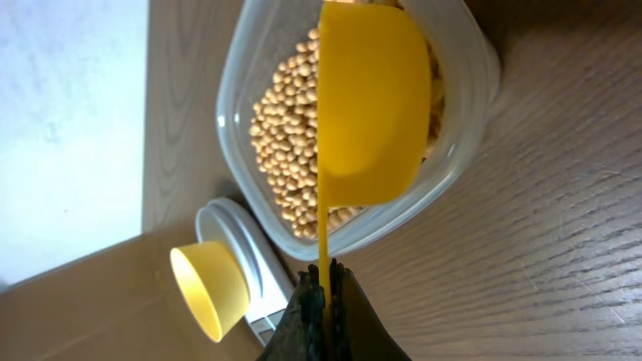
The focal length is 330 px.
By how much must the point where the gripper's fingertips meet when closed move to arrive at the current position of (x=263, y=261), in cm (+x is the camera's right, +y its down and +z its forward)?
(-5.9, 5.5, 26.1)

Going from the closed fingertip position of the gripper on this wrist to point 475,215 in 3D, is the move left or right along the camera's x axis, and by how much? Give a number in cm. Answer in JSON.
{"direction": "right", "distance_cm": 8.7}

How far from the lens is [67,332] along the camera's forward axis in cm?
90.8

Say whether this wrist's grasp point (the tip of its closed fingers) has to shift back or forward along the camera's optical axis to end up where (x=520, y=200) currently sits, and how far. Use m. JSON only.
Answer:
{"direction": "forward", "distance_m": 0.064}

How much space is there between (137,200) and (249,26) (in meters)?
0.860

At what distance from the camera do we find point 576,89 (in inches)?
5.09

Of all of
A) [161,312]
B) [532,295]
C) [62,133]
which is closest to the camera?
[532,295]

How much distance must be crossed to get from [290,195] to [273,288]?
7.72 inches

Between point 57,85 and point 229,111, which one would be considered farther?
point 57,85

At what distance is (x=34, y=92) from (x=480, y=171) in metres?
0.567

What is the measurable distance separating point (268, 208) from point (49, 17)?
15.34 inches

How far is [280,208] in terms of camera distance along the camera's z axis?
0.206 meters

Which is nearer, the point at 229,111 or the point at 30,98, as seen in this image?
the point at 229,111

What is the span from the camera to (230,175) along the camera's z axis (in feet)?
1.324

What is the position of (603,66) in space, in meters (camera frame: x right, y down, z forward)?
(0.107, -0.042, 0.121)

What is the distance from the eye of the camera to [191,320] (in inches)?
35.36

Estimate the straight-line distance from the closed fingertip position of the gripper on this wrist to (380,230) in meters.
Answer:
0.055

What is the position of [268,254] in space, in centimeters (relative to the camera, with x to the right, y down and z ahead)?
(-5.5, 8.4, 36.3)

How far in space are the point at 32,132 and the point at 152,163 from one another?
205 mm

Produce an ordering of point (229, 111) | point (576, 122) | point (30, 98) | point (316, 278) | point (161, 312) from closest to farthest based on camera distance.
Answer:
point (316, 278) < point (576, 122) < point (229, 111) < point (30, 98) < point (161, 312)

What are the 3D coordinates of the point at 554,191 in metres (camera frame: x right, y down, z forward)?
(0.107, 0.006, 0.146)

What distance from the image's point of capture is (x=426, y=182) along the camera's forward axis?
0.114m

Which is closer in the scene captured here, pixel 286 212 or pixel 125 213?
pixel 286 212

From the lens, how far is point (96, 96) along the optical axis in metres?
0.509

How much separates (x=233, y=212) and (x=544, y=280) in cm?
30.3

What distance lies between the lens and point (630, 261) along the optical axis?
0.437 ft

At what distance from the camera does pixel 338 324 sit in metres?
0.064
